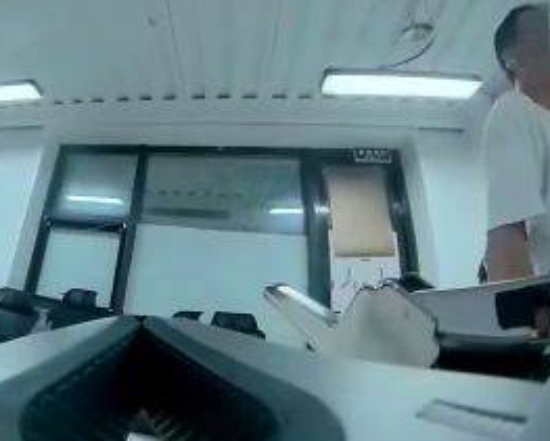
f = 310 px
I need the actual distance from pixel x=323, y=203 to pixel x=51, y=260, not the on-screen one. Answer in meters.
around 2.612 m
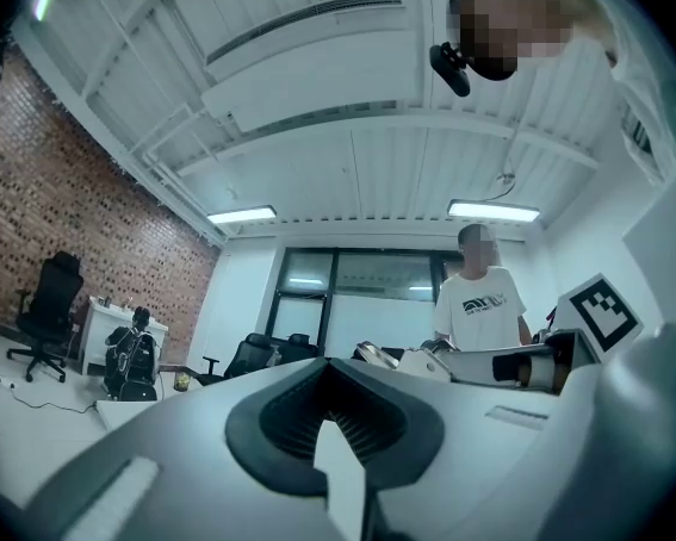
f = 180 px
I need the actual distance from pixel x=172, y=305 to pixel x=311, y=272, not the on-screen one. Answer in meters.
around 2.408 m
